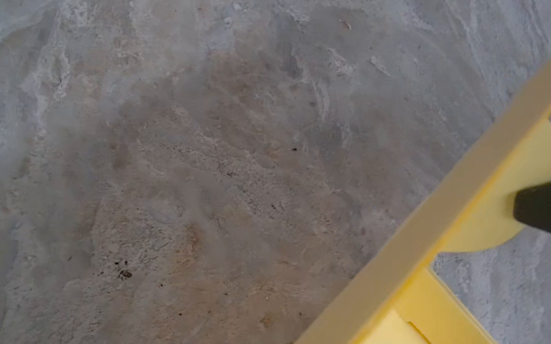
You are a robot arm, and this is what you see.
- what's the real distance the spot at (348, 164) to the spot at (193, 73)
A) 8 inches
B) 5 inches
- B
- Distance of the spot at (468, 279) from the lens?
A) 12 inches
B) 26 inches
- A
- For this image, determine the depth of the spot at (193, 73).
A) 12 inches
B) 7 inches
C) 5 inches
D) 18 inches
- A
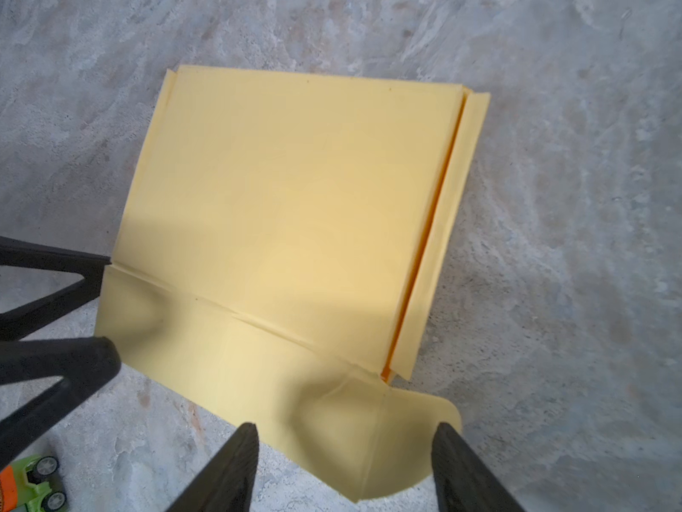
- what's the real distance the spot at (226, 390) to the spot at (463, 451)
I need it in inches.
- 3 inches.
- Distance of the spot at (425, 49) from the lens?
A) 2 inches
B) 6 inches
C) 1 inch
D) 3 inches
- B
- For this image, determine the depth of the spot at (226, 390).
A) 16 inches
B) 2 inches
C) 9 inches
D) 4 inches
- D
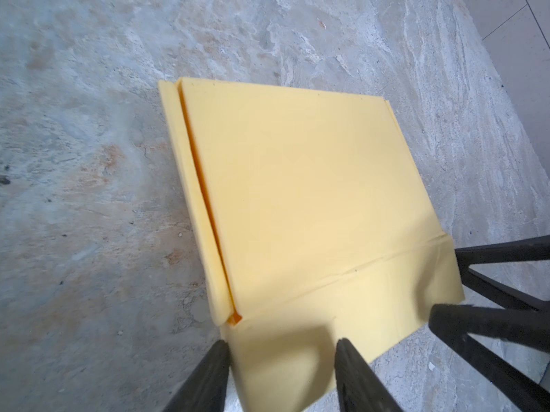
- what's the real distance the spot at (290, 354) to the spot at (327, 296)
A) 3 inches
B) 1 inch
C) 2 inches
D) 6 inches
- B
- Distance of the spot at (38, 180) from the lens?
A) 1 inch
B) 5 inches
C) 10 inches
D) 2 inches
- B
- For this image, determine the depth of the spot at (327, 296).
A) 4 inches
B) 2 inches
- A
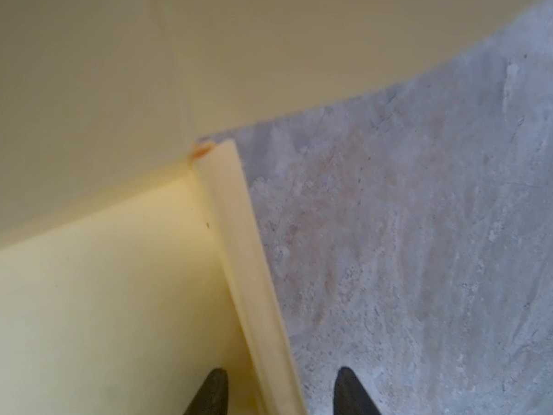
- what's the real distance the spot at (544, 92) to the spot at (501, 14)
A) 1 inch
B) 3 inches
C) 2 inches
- C
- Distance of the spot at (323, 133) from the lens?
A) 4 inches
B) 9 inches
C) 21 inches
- A
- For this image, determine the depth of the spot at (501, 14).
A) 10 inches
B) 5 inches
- B
